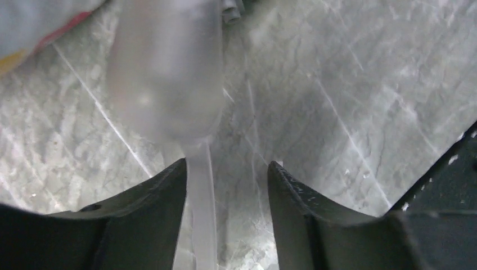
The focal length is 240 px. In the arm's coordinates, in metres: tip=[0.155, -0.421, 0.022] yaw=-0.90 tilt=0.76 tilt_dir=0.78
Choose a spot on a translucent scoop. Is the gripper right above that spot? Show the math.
Translucent scoop: pixel (164, 64)
Going straight down, the gripper lands at: (230, 161)
Error right in the image ~ -0.031 m
Error up in the image ~ 0.057 m
Image right, in the arm's axes = (cos(yaw), sin(yaw)) = (cos(-0.90), sin(-0.90)) = (0.622, -0.783)
Image up, in the arm's axes = (-sin(yaw), cos(yaw)) = (0.783, 0.622)
Move = error right * image right + error up * image up = -0.031 * (0.622, -0.783) + 0.057 * (0.783, 0.622) = (0.025, 0.060) m
New position = tip + move = (0.155, -0.421) + (0.025, 0.060) = (0.180, -0.361) m
Distance to move = sqrt(0.025**2 + 0.060**2) = 0.065 m
Lined up (within 0.02 m)? 0.065 >= 0.02, so no
